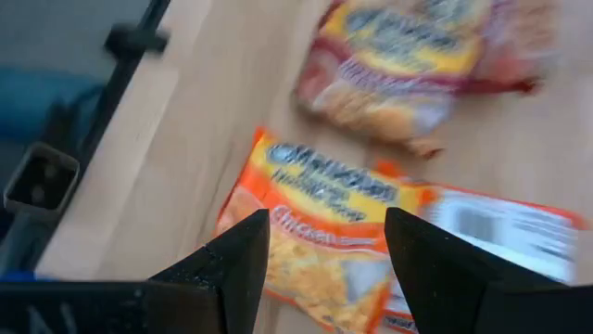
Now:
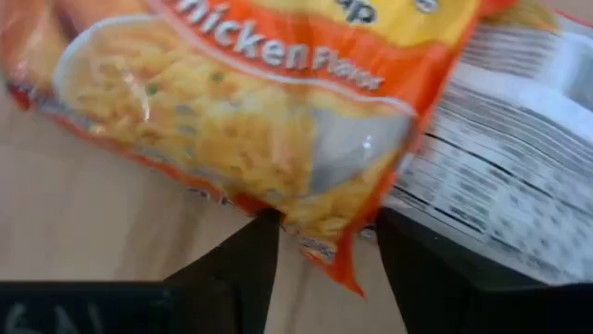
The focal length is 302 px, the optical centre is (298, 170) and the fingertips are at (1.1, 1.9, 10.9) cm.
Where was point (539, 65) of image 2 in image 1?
[436, 221]
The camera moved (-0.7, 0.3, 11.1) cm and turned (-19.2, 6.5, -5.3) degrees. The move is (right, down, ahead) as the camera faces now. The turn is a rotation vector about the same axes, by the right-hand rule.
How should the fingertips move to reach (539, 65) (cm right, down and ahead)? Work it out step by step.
Match in image 1: (436, 221)
Lens distortion: small
Corrected for the turn = (436, 221) rotated by (19.2, -6.5, 5.3) degrees = (395, 129)
Shift in x = 395 - 539 = -144 px
Pixels from centre = 395 - 298 = 97 px
Depth = (focal length × move right - pixels from centre × move ahead) / shift = (302 × (-0.7) - 97 × 11.1) / (-144) = (-211.4 - 1076.7) / (-144) = -1288.1 / (-144) = 8.9 cm
Right of the camera ≈ 7.3 cm
Down from the camera ≈ -3.2 cm
Offset = (right, down, depth) - fingertips = (7.3, -3.2, 8.9) - (1.1, 1.9, 10.9) = (6.2, -5.1, -2.0) cm
Between the fingers? no
